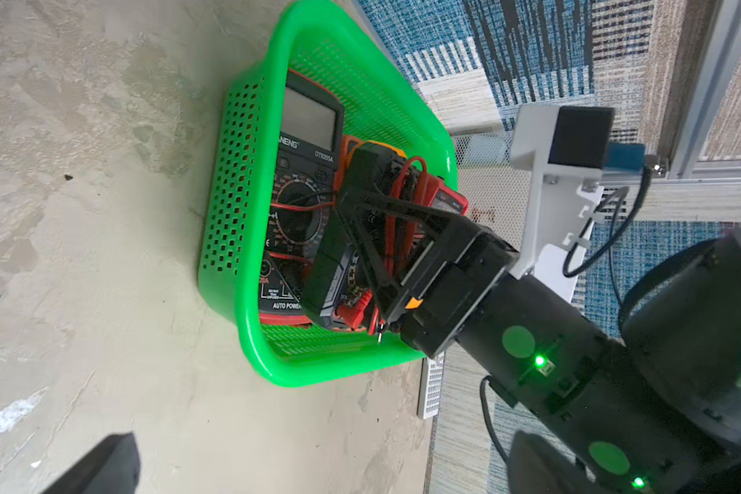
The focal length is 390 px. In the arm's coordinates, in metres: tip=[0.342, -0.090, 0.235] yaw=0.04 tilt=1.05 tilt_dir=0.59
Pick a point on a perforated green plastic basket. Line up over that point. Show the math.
Perforated green plastic basket: pixel (318, 43)
Where the gripper would land: (2, 330)
Error right in the image ≈ 0.175 m
Error up in the image ≈ 0.189 m
Image right, in the arm's axes = (cos(yaw), sin(yaw)) = (cos(0.04), sin(0.04)) = (0.999, 0.040)
Image up, in the arm's axes = (-sin(yaw), cos(yaw)) = (-0.040, 0.999)
Move = error right × image right + error up × image up = 0.175 × (0.999, 0.040) + 0.189 × (-0.040, 0.999) = (0.167, 0.196) m
Target = tip + move = (0.342, -0.090) + (0.167, 0.196) = (0.509, 0.106) m
Length of the move = √(0.167² + 0.196²) = 0.257 m
Lined up to begin with (within 0.02 m)? 0.257 ≥ 0.02, so no
